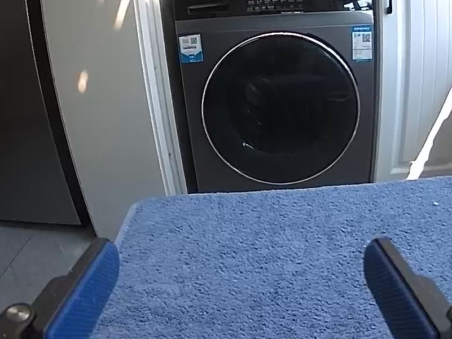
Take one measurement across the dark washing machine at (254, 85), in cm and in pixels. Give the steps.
True size ≈ 59.0 cm
Opposite edges: (181, 90), (375, 78)
Size in pixels = √((375 − 181)² + (90 − 78)²) = 194 px
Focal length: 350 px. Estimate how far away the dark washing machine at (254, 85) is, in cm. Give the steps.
Distance from the camera = focal length × true size ÷ size in pixels = 350 × 59.0 ÷ 194 = 106.4 cm
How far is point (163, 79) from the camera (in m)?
1.04
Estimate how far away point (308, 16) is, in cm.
91.8
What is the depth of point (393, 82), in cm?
101.8
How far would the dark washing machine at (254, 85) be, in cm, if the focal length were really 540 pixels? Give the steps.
Distance from the camera = focal length × true size ÷ size in pixels = 540 × 59.0 ÷ 194 = 164.2 cm
